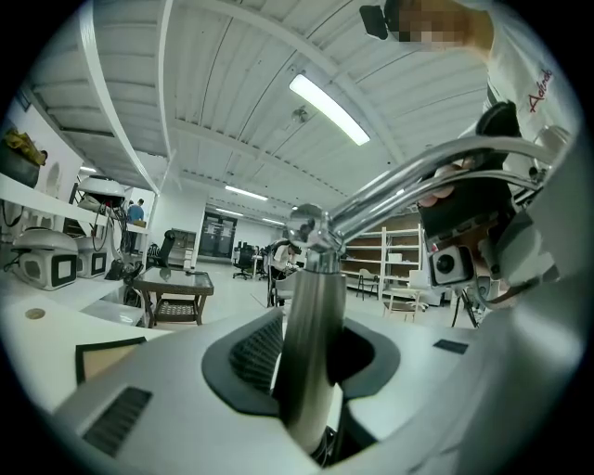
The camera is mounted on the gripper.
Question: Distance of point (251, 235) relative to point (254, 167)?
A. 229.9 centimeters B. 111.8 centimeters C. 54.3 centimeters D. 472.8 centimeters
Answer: A. 229.9 centimeters

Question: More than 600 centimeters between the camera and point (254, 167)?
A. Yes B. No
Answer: B. No

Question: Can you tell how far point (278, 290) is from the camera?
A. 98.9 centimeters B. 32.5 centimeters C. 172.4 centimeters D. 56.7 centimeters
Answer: C. 172.4 centimeters

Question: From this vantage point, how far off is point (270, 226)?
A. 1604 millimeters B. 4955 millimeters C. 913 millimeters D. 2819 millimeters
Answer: B. 4955 millimeters

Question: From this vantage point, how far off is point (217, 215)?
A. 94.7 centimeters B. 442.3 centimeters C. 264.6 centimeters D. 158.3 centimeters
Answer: B. 442.3 centimeters

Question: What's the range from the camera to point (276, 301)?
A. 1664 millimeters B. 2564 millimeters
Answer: A. 1664 millimeters

